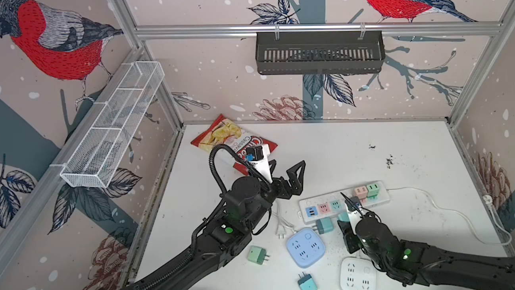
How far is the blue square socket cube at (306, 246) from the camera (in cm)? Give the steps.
Endpoints: (297, 230), (315, 263)
Actual size ≈ 11.0 cm
Size in the image = √((315 - 297)² + (263 - 230)²) = 38 px
Focal length ≈ 290 px
Distance = focal length · actual size / size in the image = 290 · 11.0 / 38 = 83.9 cm
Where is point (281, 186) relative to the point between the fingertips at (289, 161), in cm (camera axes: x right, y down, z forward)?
-1.5, 5.2, -9.4
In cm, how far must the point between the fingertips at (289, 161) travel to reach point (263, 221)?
17.7
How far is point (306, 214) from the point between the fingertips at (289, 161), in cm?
24.8
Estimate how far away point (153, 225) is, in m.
0.947
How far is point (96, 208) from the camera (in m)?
0.804
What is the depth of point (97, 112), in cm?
75.9
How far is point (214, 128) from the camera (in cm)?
116.0
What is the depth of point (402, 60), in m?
1.061
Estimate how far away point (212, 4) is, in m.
0.907
